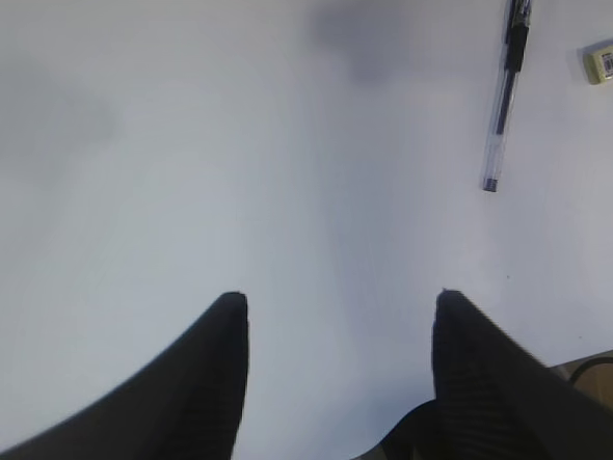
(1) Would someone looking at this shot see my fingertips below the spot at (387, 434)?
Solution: No.
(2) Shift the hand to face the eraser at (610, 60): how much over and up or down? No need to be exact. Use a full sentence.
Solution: Relative to where the gripper currently aims, the eraser at (610, 60) lies 19 cm right and 3 cm up.
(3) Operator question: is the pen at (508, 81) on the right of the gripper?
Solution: yes
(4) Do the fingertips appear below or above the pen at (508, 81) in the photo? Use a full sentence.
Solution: The fingertips appear below the pen at (508, 81) in the photo.
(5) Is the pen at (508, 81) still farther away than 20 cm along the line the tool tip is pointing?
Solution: yes
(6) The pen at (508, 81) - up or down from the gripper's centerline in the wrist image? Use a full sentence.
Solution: As shown by the wrist cam, the gripper reaches the pen at (508, 81) in aim by moving up.
